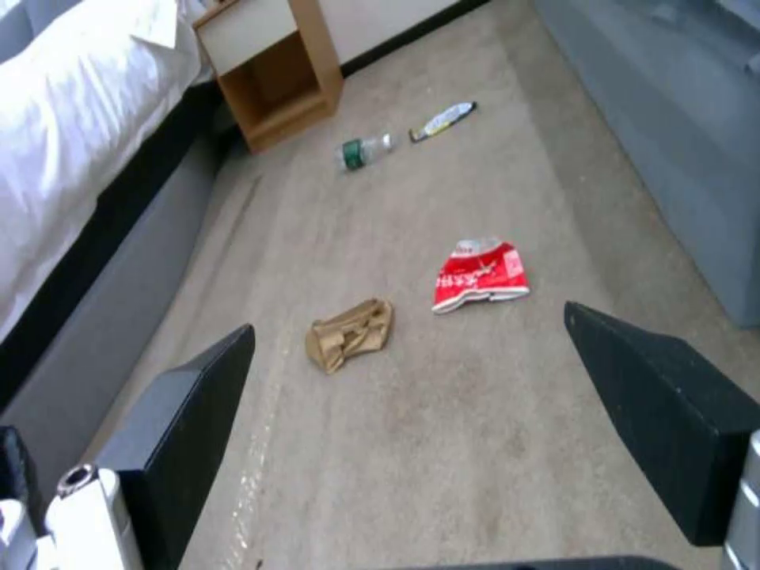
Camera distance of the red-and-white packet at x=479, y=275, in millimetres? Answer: 694
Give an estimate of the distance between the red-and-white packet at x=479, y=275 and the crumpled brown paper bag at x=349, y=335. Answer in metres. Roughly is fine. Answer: 0.25
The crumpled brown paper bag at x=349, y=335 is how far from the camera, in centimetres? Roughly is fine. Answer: 73
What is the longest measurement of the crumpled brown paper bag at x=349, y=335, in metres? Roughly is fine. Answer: 0.18
